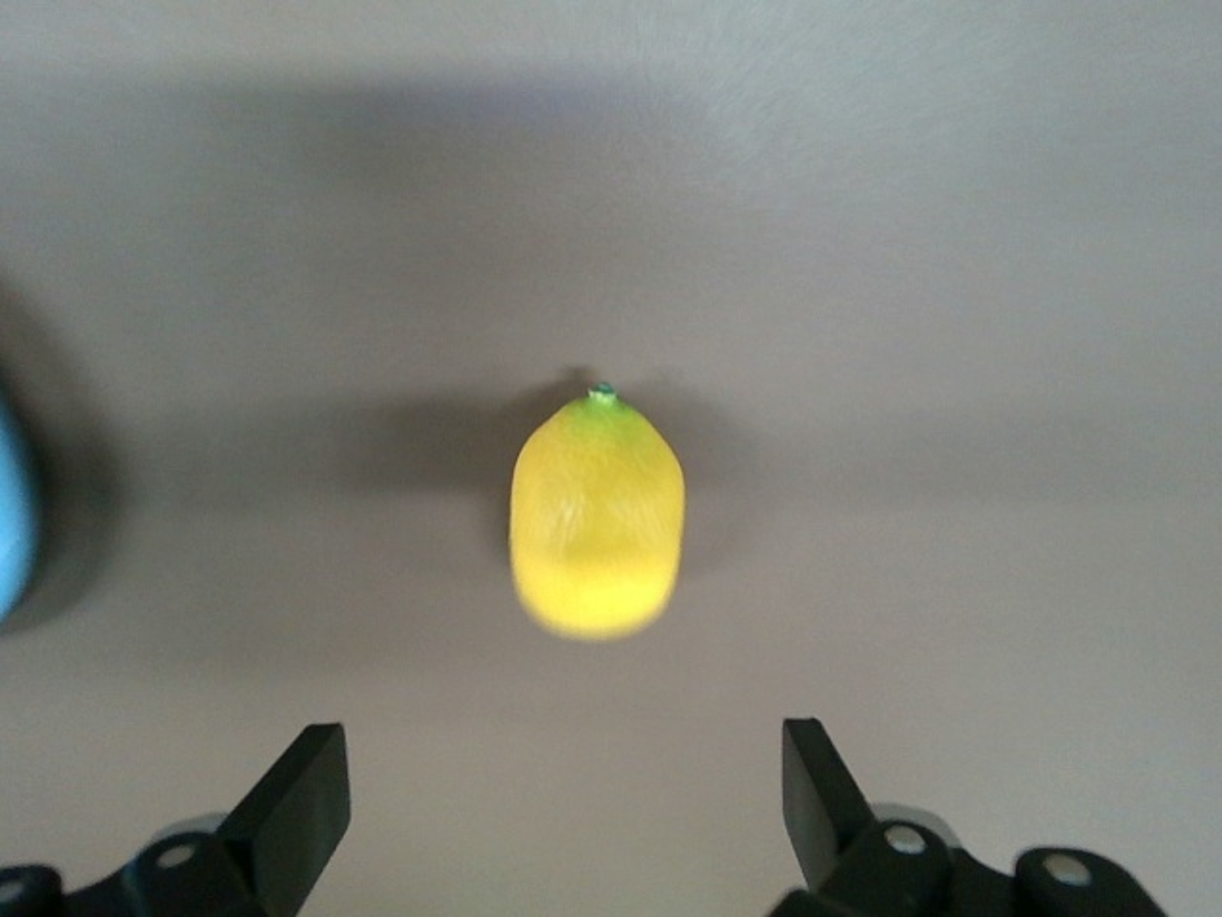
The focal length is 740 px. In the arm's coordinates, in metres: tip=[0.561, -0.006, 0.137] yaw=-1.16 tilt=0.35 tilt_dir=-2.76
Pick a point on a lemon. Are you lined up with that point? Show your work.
Lemon: at (594, 512)
Going straight down, the gripper lands at: (581, 536)
Error right in the image: about 0.005 m
Error up in the image: about 0.008 m
Image right, in the arm's axes = (cos(yaw), sin(yaw)) = (cos(-1.16), sin(-1.16)) = (0.399, -0.917)
Image up, in the arm's axes = (-sin(yaw), cos(yaw)) = (0.917, 0.399)
Move = error right * image right + error up * image up = 0.005 * (0.399, -0.917) + 0.008 * (0.917, 0.399) = (0.009, -0.001) m
Goal = tip + move = (0.561, -0.006) + (0.009, -0.001) = (0.570, -0.007) m
Distance to move = sqrt(0.009^2 + (-0.001)^2) = 0.009 m
Lined up (within 0.02 m)? 0.009 < 0.02, so yes
